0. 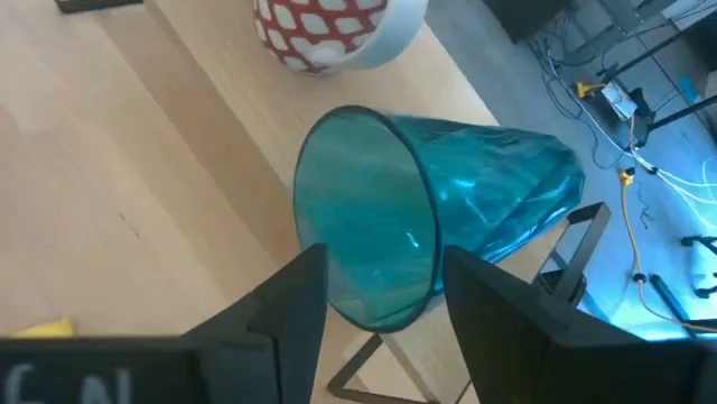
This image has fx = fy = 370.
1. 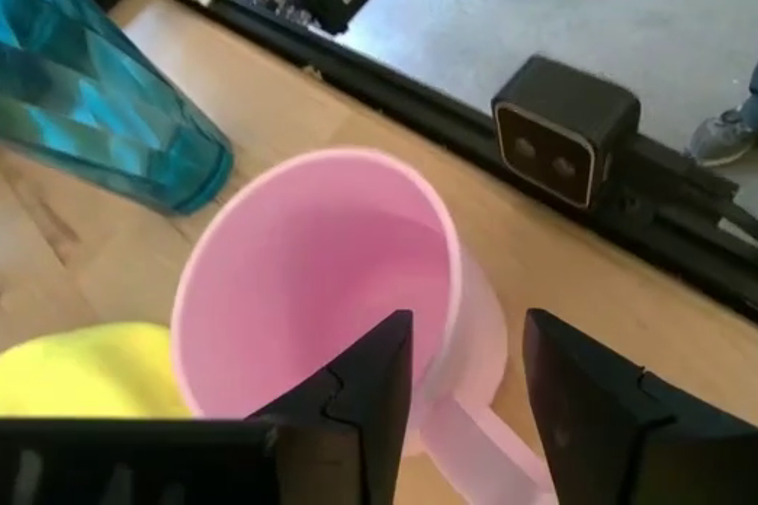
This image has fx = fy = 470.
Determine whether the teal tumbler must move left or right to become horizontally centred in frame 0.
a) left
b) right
a)
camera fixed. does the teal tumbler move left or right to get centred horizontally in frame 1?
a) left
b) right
b)
